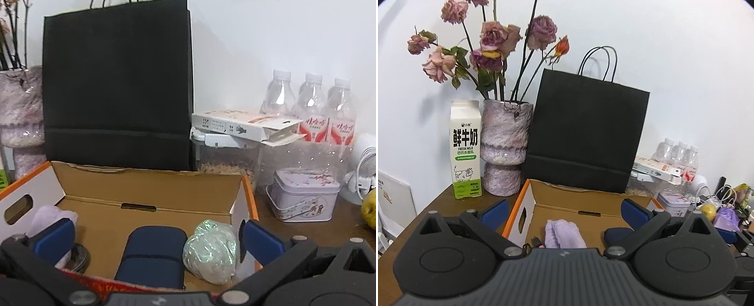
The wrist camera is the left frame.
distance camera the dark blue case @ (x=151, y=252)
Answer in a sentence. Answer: From the viewpoint of this photo, the dark blue case @ (x=151, y=252) is 26.9 cm away.
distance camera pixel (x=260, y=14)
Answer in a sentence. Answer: From the viewpoint of this photo, pixel (x=260, y=14) is 41.6 cm away.
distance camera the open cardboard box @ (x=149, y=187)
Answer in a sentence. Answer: From the viewpoint of this photo, the open cardboard box @ (x=149, y=187) is 40.0 cm away.
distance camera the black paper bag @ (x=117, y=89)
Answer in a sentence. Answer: From the viewpoint of this photo, the black paper bag @ (x=117, y=89) is 37.3 cm away.
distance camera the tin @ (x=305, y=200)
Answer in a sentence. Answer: From the viewpoint of this photo, the tin @ (x=305, y=200) is 36.9 cm away.
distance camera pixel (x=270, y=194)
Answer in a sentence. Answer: From the viewpoint of this photo, pixel (x=270, y=194) is 43.4 cm away.
